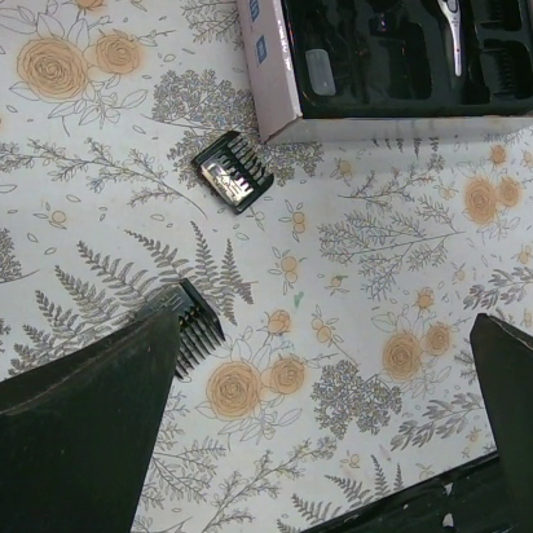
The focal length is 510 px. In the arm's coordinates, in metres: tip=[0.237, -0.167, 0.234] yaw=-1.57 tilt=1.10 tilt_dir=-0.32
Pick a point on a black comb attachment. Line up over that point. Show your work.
Black comb attachment: at (229, 164)
Where the gripper would land: (156, 328)
Offset right in the picture ≈ 0.041 m
Offset up in the picture ≈ 0.114 m
Picture right, in the arm's axes = (cos(yaw), sin(yaw)) = (cos(-1.57), sin(-1.57)) = (0.001, -1.000)
Picture up, in the arm's axes = (-sin(yaw), cos(yaw)) = (1.000, 0.001)
Move = offset right × picture right + offset up × picture up = 0.041 × (0.001, -1.000) + 0.114 × (1.000, 0.001) = (0.114, -0.041) m
New position = tip + move = (0.237, -0.167) + (0.114, -0.041) = (0.351, -0.208) m
Length of the move = √(0.114² + (-0.041)²) = 0.121 m
Lined up to begin with (within 0.02 m)? 0.121 ≥ 0.02, so no
